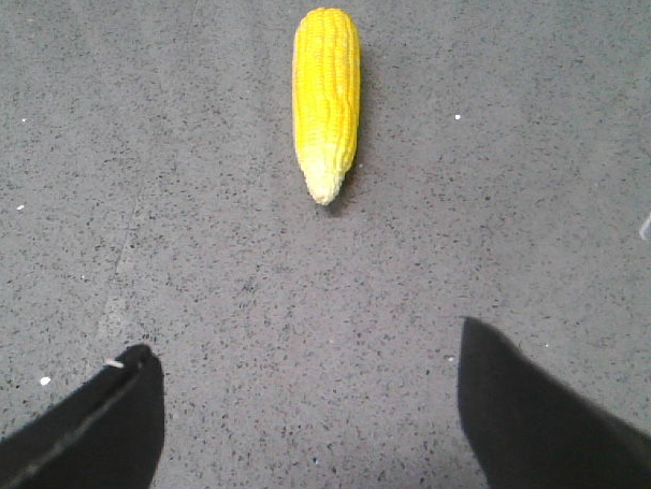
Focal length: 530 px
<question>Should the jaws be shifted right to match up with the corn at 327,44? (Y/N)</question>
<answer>Y</answer>
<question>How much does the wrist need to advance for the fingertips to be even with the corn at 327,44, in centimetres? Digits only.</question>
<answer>31.0</answer>
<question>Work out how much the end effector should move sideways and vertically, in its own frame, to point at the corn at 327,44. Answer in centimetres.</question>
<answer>right by 1.1; up by 6.4</answer>
